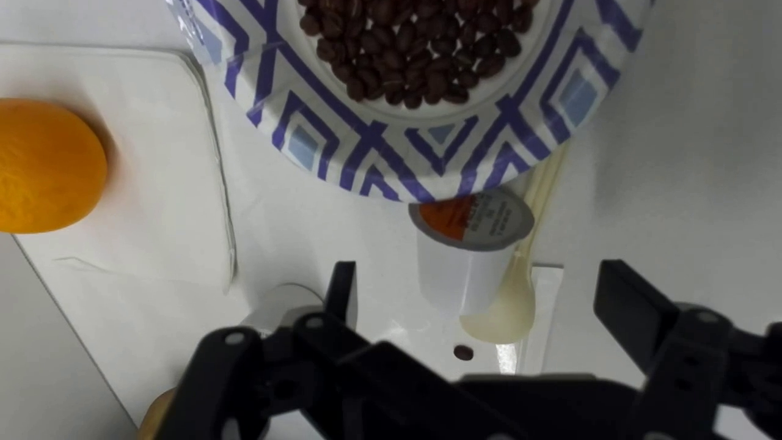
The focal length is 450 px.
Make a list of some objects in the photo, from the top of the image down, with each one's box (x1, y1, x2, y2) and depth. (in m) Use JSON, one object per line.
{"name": "patterned paper plate", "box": [166, 0, 654, 202], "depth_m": 0.145}
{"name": "brown coffee bean", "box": [321, 10, 345, 39], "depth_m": 0.174}
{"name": "brown coffee bean", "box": [475, 12, 502, 34], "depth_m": 0.166}
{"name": "brown coffee bean", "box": [396, 20, 417, 53], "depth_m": 0.172}
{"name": "brown coffee bean", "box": [459, 21, 477, 46], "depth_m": 0.170}
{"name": "brown coffee bean", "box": [370, 24, 396, 47], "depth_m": 0.174}
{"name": "brown coffee bean", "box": [497, 28, 522, 57], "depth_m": 0.168}
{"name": "brown coffee bean", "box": [360, 31, 383, 55], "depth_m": 0.177}
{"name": "brown coffee bean", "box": [473, 35, 497, 57], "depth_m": 0.171}
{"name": "brown coffee bean", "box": [431, 37, 457, 55], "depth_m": 0.172}
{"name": "brown coffee bean", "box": [454, 47, 476, 68], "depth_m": 0.172}
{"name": "brown coffee bean", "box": [475, 54, 505, 79], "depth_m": 0.172}
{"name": "brown coffee bean", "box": [332, 63, 354, 83], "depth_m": 0.183}
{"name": "brown coffee bean", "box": [457, 69, 480, 89], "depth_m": 0.176}
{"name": "brown coffee bean", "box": [443, 84, 469, 105], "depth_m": 0.179}
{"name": "brown coffee bean", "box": [404, 94, 423, 109], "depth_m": 0.185}
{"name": "orange fruit", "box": [0, 99, 107, 233], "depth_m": 0.202}

